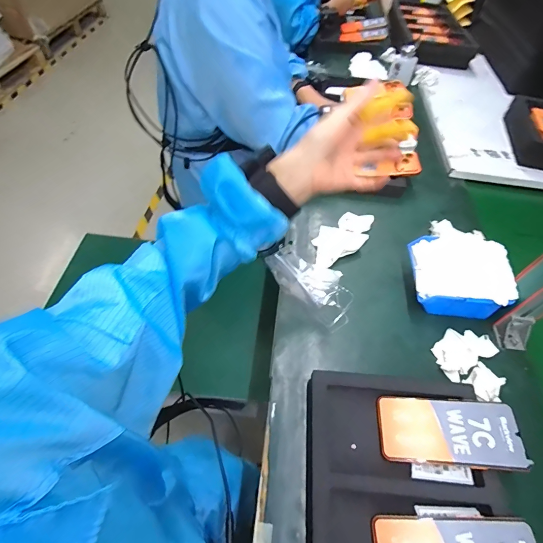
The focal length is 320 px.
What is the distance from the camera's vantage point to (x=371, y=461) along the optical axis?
1.314 feet

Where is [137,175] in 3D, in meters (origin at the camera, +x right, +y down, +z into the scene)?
(-0.810, -0.582, 1.967)

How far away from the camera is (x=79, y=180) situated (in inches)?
72.82

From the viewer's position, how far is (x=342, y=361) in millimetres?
477

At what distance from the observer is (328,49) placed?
3.660 feet

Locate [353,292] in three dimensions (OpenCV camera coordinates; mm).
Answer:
(141, 36, 555)

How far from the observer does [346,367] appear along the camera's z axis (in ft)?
1.544

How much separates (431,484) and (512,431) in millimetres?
117

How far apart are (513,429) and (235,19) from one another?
739 millimetres

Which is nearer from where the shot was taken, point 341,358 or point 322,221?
point 341,358

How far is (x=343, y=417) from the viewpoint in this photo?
425 mm

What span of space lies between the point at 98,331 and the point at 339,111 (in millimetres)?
310

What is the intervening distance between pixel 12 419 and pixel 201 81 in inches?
24.99

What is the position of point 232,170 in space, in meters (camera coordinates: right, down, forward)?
(-0.040, -0.101, 0.327)

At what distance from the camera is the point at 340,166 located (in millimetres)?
373

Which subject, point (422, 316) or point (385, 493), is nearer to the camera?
point (385, 493)

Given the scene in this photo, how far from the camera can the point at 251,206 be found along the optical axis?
0.336 m

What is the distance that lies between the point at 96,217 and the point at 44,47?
1130 mm

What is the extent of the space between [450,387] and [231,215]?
0.374 metres

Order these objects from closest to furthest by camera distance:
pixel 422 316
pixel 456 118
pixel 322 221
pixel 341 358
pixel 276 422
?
pixel 276 422 → pixel 341 358 → pixel 422 316 → pixel 322 221 → pixel 456 118

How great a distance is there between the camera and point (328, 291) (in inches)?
21.86

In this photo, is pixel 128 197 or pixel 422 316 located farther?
pixel 128 197

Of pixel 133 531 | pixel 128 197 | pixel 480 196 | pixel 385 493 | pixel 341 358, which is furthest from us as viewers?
pixel 128 197
